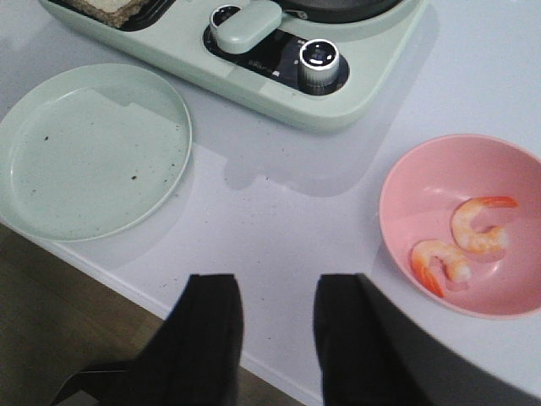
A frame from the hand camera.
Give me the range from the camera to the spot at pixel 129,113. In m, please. 0.408 metres.
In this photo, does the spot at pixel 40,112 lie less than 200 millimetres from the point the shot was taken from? No.
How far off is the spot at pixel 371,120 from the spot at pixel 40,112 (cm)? 32.3 centimetres.
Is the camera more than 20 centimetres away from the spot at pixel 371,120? Yes.
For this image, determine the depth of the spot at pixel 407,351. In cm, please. 7.8 centimetres.
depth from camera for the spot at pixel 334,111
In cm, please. 33.2 centimetres.
